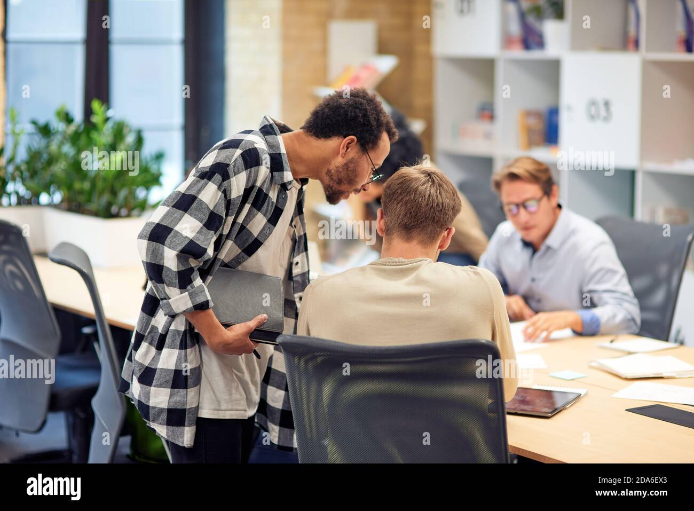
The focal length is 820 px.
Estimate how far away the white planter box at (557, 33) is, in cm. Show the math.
Opposite edges: (555, 19), (555, 52)
True size: about 17.6 cm
Size in the image = 52 - 19 = 33 px
Depth = focal length * true size / size in the image = 820 * 17.6 / 33 = 437.3 cm
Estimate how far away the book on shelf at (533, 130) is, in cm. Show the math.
Opposite edges: (528, 109), (528, 150)
True size: about 23.7 cm
Size in the image = 150 - 109 = 41 px
Depth = focal length * true size / size in the image = 820 * 23.7 / 41 = 474.0 cm
